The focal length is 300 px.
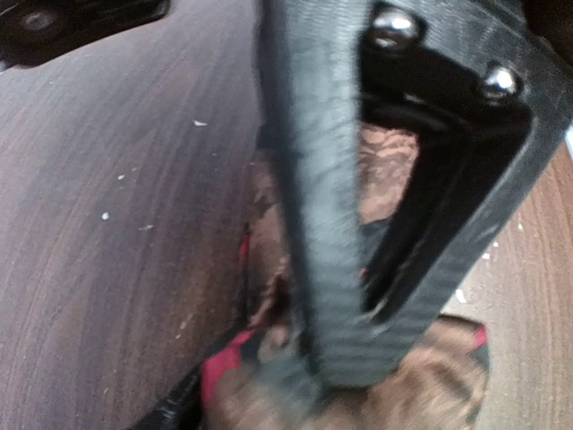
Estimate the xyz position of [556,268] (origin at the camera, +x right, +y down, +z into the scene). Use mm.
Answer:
(138, 23, 116)

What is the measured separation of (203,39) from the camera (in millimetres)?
184

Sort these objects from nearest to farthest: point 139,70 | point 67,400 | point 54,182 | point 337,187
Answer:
point 337,187 < point 67,400 < point 54,182 < point 139,70

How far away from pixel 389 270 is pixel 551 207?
0.152m

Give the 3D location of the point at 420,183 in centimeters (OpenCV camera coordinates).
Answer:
(2.9, -0.9, 6.5)

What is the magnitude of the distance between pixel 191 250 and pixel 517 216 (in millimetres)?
160

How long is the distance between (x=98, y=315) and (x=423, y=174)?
128 millimetres

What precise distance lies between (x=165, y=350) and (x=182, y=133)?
10.5 centimetres

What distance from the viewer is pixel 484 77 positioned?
0.037 metres

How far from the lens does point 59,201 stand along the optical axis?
12.6 centimetres

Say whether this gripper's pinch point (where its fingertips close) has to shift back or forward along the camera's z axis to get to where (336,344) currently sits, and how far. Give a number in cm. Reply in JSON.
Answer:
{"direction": "back", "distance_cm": 4.2}

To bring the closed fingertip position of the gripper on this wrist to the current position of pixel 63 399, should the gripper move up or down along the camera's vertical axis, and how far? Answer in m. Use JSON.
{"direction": "down", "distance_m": 0.021}

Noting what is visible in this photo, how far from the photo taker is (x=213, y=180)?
0.132 metres

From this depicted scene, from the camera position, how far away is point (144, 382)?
9.4cm

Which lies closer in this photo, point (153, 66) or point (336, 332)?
point (336, 332)

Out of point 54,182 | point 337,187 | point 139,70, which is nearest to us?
point 337,187

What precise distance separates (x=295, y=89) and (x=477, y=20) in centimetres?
3.1

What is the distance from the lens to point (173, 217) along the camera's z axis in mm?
124

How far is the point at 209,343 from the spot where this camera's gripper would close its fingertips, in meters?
0.035

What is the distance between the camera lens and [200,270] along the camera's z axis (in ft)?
0.374

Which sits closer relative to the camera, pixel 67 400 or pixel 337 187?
pixel 337 187

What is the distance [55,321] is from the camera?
10.1 cm

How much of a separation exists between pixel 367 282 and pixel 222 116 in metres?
0.124

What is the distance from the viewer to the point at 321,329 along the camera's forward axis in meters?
0.049

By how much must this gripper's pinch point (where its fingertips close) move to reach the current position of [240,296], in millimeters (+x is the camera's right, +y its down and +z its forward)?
(-21, -26, 17)

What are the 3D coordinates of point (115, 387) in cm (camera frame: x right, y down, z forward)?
(-7.0, 6.4, 9.2)

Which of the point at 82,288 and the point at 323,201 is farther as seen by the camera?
the point at 82,288
